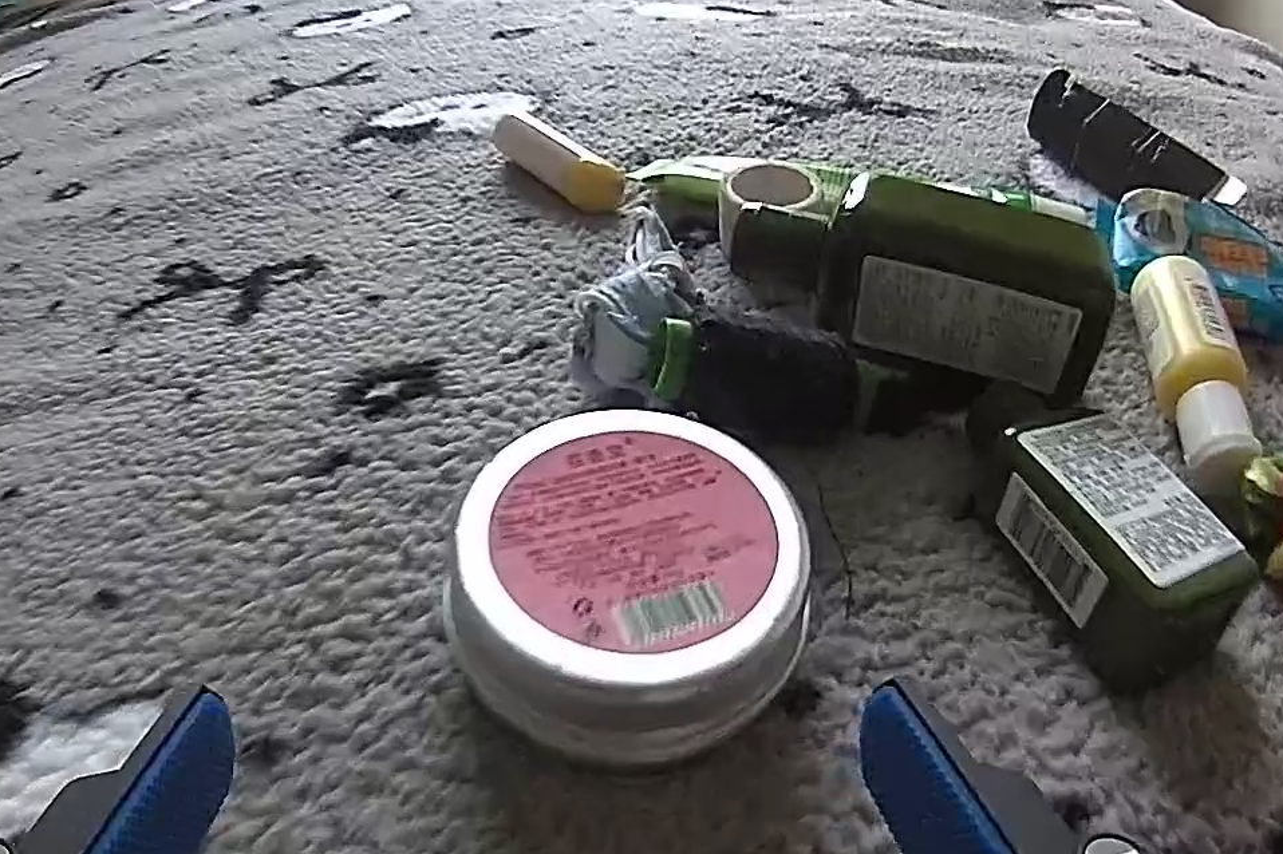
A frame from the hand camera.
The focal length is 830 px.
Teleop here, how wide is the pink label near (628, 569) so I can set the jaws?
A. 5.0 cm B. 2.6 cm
A.
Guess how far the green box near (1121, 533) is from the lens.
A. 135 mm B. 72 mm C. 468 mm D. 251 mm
A.
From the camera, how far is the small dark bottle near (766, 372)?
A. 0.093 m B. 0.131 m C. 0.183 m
C.
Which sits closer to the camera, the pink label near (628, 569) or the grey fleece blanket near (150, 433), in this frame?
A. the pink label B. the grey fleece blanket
A.
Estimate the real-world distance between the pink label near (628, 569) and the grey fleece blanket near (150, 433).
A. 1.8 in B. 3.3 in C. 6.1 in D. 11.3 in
C.
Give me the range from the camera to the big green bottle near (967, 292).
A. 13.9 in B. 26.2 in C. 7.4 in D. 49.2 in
C.
